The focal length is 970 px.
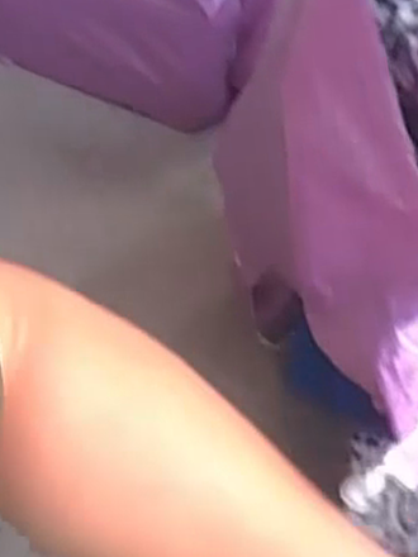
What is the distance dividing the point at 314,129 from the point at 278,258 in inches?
18.59

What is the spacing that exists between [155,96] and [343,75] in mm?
975

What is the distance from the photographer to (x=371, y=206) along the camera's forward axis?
0.495 m

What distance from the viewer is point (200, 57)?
136.0 cm

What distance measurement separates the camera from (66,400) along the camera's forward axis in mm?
413

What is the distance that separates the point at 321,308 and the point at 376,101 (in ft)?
0.431

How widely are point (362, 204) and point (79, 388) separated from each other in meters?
0.179

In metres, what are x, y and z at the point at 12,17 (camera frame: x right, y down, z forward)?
(-0.311, -0.411, 1.490)

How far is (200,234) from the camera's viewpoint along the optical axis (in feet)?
4.205

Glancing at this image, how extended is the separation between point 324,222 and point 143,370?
0.153 meters

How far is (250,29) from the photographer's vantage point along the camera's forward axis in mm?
1328

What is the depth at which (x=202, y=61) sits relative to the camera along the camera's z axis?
136.2 cm

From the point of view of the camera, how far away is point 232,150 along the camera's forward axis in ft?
3.549

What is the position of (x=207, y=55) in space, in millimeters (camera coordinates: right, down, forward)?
(-3, -317, 1352)

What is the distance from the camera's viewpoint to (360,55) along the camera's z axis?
0.461 m

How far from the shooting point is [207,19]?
132.2 centimetres

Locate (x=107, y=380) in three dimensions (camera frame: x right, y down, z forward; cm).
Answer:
(-4.4, 4.3, 42.3)
